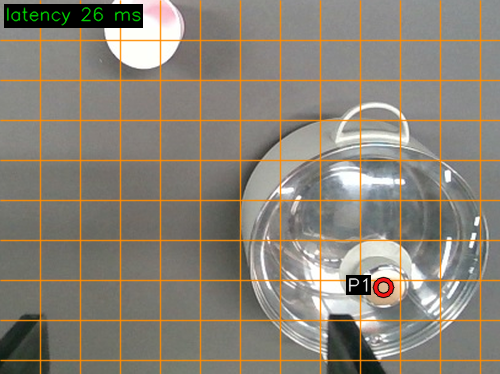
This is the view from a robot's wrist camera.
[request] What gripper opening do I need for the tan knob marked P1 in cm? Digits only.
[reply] 3.9
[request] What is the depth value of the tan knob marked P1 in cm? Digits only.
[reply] 42.3
